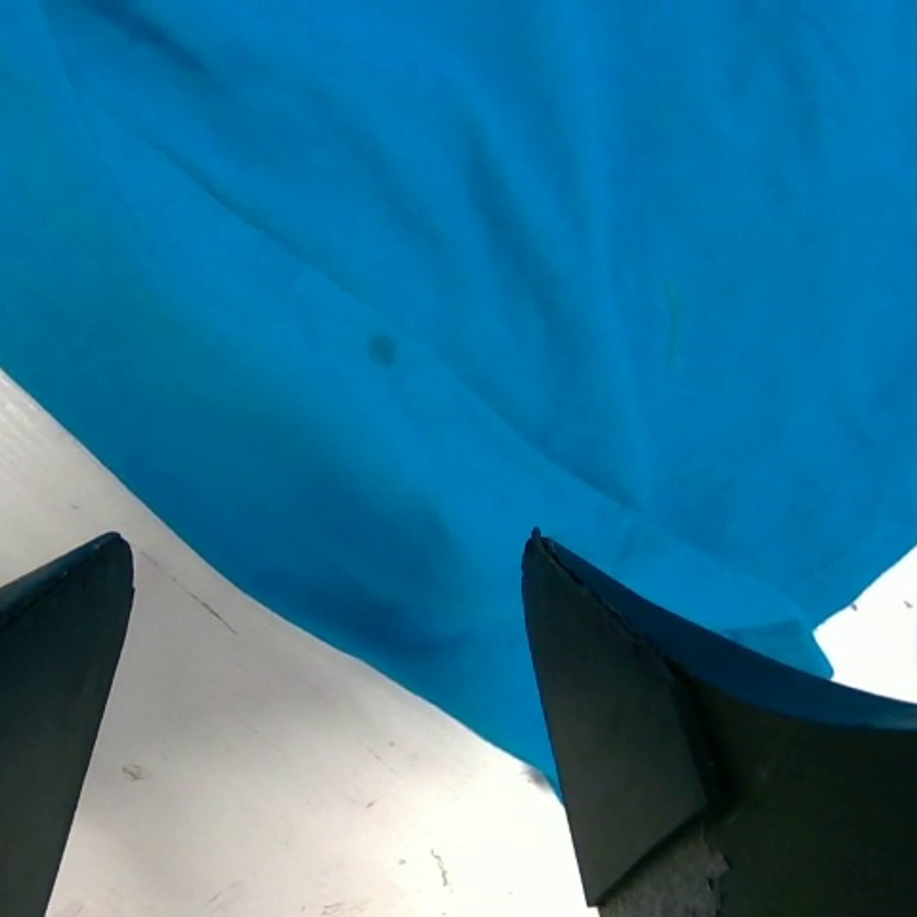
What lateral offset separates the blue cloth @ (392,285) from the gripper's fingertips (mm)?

right 15

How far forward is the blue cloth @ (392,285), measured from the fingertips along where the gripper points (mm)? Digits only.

74

